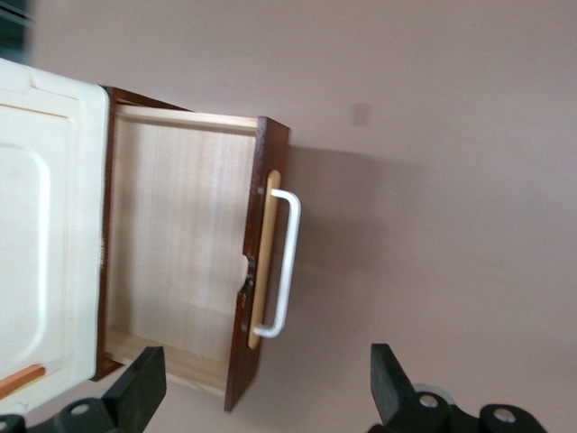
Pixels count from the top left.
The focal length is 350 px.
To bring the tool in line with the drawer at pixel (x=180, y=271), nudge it left.
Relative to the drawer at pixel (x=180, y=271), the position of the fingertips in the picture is lower.
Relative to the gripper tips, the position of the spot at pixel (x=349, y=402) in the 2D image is lower.
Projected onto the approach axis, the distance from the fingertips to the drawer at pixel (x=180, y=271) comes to 279 millimetres.
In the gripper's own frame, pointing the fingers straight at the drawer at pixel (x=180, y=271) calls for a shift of 128 millimetres left and 58 millimetres down.
